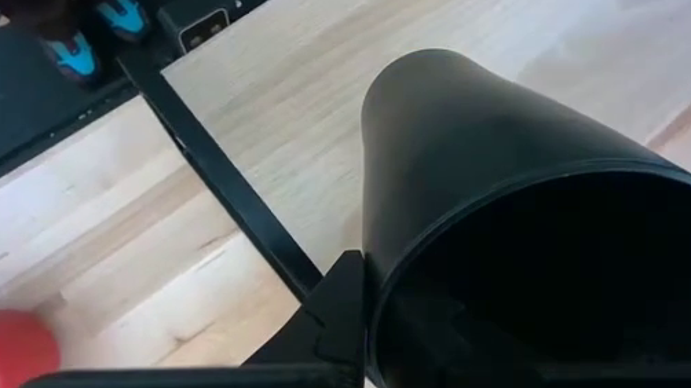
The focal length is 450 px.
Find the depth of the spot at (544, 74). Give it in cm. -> 26.4 cm
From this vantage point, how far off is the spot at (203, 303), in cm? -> 34.9 cm
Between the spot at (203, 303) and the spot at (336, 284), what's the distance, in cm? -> 29.4 cm
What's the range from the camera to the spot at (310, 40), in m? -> 0.240 m
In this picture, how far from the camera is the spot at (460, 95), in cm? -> 12.1 cm
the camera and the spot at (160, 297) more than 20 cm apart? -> yep
